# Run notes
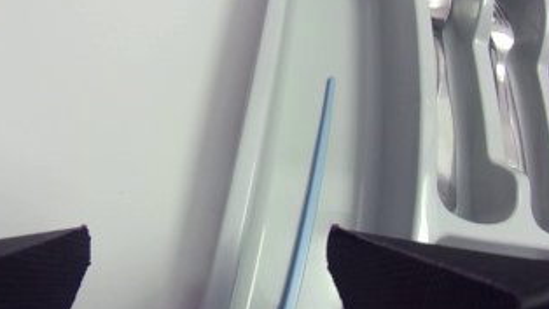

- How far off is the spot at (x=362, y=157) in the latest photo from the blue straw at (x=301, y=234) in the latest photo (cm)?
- 5.9 cm
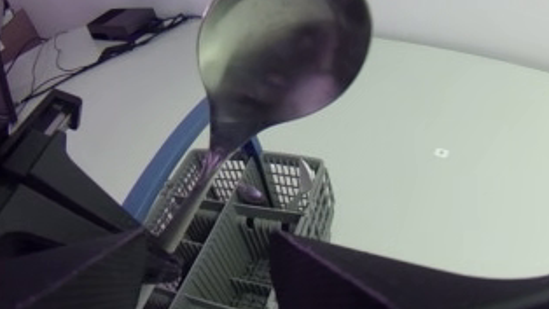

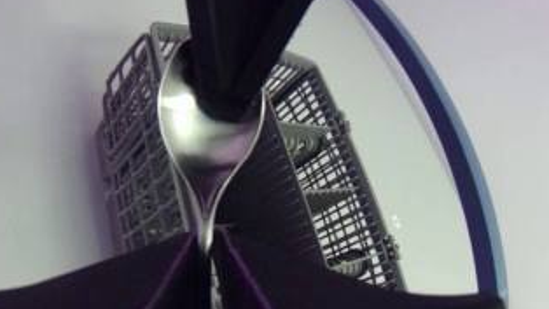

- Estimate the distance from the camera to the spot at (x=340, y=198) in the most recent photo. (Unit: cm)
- 29.4 cm
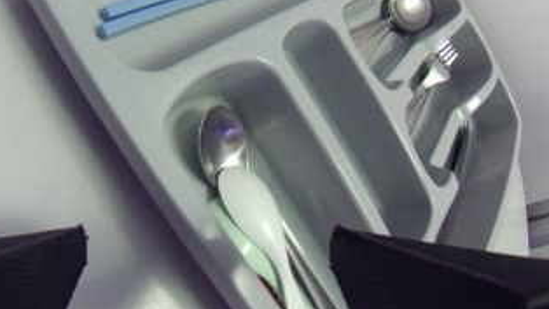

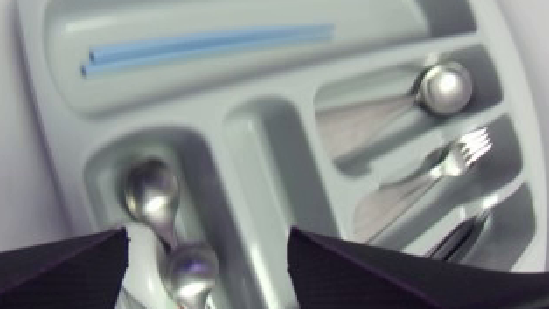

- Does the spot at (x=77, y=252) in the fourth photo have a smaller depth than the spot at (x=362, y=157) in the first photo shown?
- Yep
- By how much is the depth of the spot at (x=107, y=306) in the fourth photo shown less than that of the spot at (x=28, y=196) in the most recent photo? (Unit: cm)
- 3.3 cm
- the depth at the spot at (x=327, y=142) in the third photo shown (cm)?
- 31.4 cm
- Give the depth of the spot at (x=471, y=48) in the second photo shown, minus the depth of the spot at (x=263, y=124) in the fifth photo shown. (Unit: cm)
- 43.5 cm
